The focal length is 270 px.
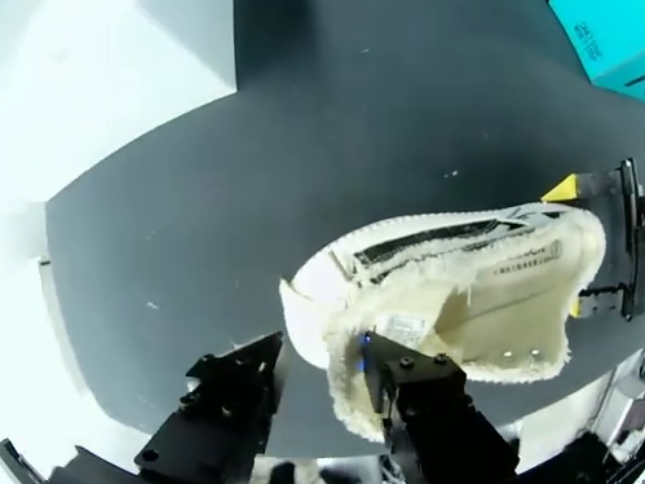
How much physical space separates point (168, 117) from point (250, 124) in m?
0.086

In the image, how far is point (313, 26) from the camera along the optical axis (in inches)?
7.59

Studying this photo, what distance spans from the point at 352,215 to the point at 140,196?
8.32 inches

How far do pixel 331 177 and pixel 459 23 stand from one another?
0.203m

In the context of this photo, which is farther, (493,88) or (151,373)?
(151,373)

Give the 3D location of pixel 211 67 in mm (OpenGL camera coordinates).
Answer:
(-84, 131, -163)

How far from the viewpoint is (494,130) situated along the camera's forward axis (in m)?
0.183

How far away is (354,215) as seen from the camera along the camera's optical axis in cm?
20.6

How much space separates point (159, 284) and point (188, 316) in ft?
0.145

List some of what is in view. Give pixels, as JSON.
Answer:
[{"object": "raised tongue", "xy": [343, 363]}]

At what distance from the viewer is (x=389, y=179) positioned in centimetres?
20.0

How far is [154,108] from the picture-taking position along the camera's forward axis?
182mm

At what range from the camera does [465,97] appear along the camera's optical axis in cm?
18.3

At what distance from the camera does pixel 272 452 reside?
245mm

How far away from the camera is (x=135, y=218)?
234 mm

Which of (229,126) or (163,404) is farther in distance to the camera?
(163,404)

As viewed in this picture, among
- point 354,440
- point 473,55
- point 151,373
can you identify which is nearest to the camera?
point 473,55

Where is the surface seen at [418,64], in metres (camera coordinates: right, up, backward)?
(0.081, 0.150, -0.186)
